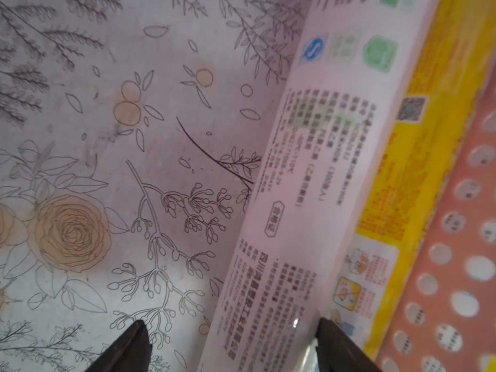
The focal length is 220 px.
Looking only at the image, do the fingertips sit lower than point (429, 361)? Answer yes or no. no
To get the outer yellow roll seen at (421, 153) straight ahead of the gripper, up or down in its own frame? up
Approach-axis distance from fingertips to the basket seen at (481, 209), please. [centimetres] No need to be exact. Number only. 1
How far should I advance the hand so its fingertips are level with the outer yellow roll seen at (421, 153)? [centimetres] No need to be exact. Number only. 3
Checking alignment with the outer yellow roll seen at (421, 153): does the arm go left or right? right
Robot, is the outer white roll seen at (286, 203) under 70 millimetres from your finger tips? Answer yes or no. yes
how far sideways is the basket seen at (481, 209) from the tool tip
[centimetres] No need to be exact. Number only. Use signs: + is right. +9
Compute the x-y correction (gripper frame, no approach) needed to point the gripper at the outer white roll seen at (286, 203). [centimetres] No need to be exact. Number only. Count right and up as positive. [+2, +5]
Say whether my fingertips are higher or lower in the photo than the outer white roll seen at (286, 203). lower
